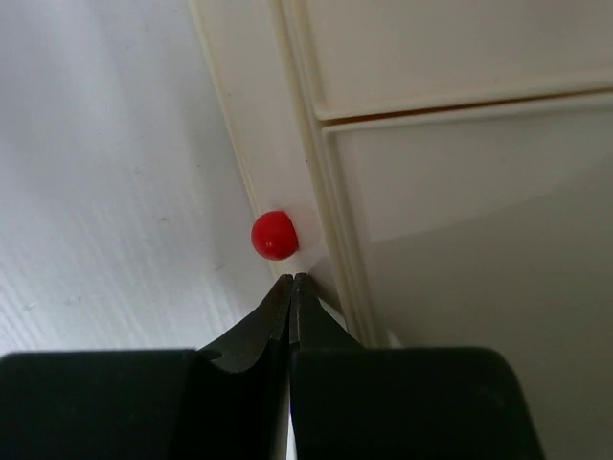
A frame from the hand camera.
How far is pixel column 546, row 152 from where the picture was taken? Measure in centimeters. It's 5.1 cm away.
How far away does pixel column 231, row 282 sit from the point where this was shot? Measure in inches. About 7.2 in.
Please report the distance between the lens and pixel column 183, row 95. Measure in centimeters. About 15.7 cm.
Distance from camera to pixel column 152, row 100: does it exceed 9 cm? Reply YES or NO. YES
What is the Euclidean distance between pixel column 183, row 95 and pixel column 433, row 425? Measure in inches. About 6.3 in, straight-line.
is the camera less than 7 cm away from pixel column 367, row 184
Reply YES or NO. NO
